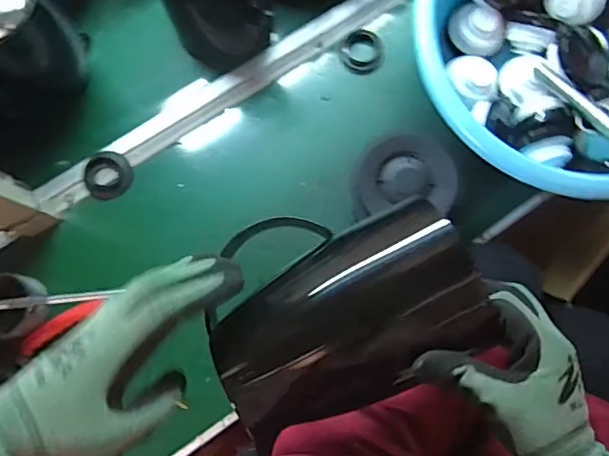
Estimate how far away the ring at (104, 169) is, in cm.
67.9
